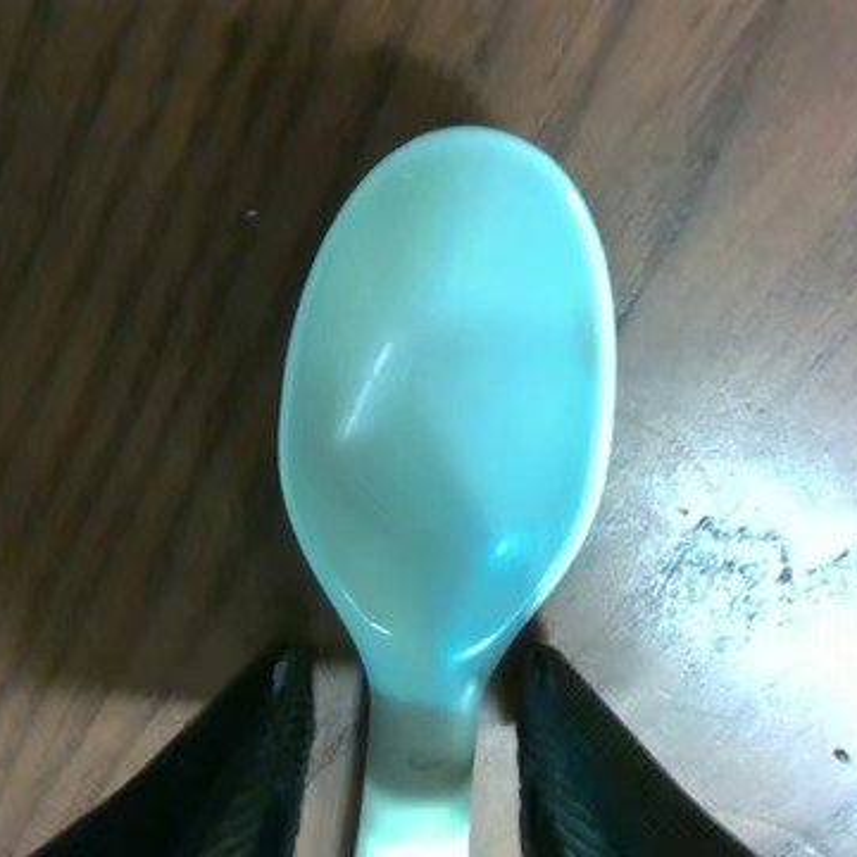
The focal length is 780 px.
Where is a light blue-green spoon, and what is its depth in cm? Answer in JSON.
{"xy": [446, 413], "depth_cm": 7.6}
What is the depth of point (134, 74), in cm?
7.4
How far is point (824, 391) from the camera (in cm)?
8.3
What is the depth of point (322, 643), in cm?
9.5
